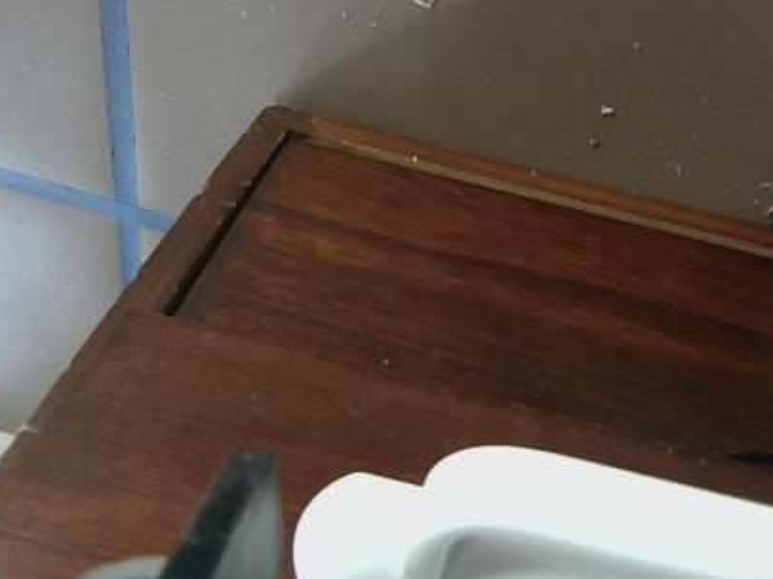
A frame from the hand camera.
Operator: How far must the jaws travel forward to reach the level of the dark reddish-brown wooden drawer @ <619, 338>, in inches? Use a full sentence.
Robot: Only counting the approach direction, the dark reddish-brown wooden drawer @ <619, 338> is forward of the fingertip plane by 3.6 in.
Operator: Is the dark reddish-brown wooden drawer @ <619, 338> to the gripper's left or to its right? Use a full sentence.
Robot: To center on the dark reddish-brown wooden drawer @ <619, 338>, the arm must translate right.
